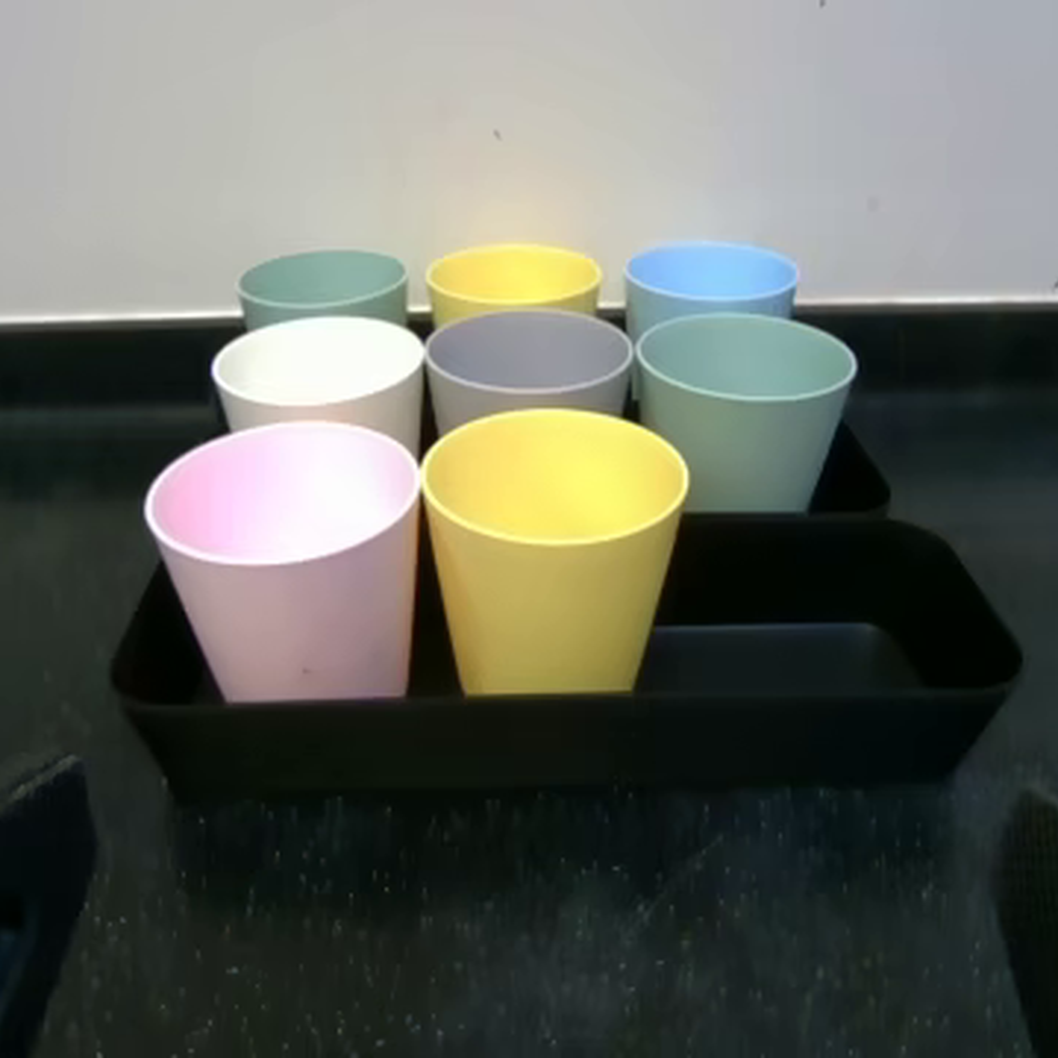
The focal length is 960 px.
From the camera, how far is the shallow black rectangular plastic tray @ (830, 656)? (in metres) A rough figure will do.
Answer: roughly 0.34 metres
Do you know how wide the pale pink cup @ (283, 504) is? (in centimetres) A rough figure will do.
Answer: roughly 7 centimetres
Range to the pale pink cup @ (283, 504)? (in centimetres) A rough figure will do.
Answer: roughly 30 centimetres
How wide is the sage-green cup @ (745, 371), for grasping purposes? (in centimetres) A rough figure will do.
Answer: roughly 7 centimetres
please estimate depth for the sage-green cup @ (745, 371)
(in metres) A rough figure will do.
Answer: roughly 0.37 metres
